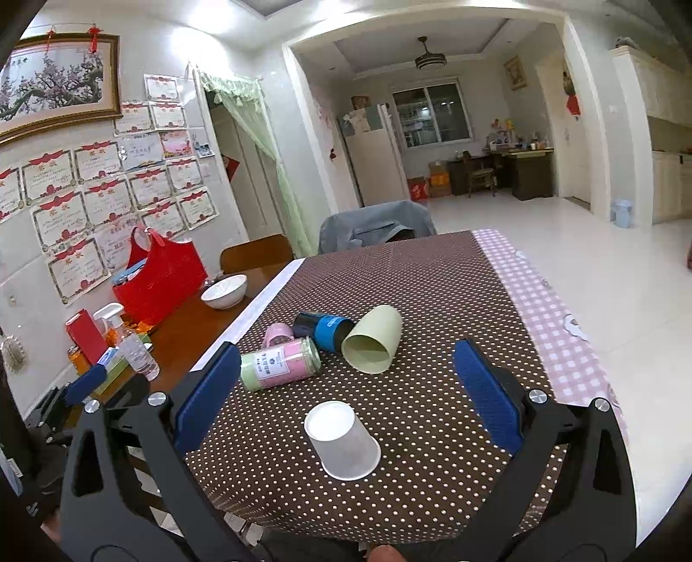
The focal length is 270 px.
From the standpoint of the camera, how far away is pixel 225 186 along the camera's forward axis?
5.274ft

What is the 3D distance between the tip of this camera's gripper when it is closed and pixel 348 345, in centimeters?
28.9

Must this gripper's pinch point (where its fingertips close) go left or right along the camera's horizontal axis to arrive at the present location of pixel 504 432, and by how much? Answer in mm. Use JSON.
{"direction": "right", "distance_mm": 49}

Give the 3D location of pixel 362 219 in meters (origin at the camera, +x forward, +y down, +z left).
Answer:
(1.160, -0.211, -0.066)

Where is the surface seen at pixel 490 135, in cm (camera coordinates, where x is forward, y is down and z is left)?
(403.0, -247.3, -266.8)

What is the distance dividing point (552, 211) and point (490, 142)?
2.194 metres

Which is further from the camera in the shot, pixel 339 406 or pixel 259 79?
pixel 259 79

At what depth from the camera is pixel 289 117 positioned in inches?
88.23

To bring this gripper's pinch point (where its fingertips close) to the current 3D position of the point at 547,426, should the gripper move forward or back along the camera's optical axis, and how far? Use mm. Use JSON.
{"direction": "back", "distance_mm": 81}

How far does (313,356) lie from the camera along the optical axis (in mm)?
397

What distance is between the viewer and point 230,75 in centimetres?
165.4

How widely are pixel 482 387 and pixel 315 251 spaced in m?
2.689

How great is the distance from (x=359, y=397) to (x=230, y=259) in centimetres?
111.4

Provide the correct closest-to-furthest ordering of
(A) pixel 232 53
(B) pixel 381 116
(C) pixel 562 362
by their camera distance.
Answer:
(C) pixel 562 362, (A) pixel 232 53, (B) pixel 381 116

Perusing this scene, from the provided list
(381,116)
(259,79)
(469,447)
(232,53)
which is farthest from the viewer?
(381,116)

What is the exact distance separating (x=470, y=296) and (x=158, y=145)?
61.21 inches

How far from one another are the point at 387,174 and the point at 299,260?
3158mm

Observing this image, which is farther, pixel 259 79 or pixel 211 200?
pixel 259 79

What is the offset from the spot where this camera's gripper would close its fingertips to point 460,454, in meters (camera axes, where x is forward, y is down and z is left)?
(0.097, 0.172, -0.126)

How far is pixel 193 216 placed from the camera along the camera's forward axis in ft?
4.325

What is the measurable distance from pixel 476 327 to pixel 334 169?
2.682 meters

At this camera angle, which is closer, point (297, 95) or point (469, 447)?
point (469, 447)

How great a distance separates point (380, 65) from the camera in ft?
11.862

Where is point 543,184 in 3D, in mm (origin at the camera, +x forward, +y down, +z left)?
(2980, -1211, -2861)

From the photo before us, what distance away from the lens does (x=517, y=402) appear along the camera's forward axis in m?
0.063

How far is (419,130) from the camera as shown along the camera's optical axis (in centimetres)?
439.6

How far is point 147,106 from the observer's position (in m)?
0.942
